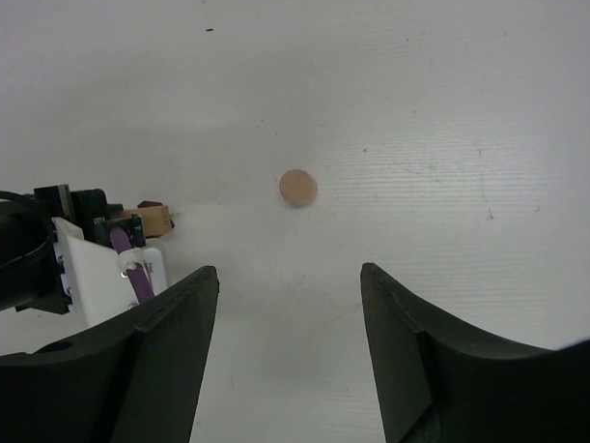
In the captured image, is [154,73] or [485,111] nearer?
[485,111]

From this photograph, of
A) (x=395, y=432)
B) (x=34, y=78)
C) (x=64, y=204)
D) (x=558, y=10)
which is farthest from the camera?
(x=34, y=78)

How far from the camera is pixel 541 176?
316 millimetres

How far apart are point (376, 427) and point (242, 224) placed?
0.221 meters

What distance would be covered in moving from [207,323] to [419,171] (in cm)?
25.9

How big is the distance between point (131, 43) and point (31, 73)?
124 millimetres

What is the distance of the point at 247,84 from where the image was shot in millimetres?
370

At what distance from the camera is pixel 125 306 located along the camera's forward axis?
0.198 metres

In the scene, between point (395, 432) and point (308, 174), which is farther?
point (308, 174)

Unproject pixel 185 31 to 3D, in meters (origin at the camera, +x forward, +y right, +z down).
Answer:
(0.384, -0.110, -0.191)

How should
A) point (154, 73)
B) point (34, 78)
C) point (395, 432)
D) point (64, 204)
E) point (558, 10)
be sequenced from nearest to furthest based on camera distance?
point (395, 432) < point (64, 204) < point (558, 10) < point (154, 73) < point (34, 78)

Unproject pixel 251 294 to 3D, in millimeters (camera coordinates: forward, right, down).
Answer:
(364, -41, 69)

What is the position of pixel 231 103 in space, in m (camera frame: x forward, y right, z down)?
(0.373, -0.062, -0.115)

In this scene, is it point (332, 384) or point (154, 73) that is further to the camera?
point (154, 73)

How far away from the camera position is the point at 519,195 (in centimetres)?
31.9

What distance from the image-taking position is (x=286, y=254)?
0.358 metres

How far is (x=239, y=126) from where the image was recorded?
370 millimetres

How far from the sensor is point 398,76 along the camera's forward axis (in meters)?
0.342

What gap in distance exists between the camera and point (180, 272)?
1.244ft

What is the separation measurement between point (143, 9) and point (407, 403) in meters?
0.444

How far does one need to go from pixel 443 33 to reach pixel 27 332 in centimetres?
51.5

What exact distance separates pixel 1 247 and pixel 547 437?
25.9cm

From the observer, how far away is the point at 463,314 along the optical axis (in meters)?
0.325
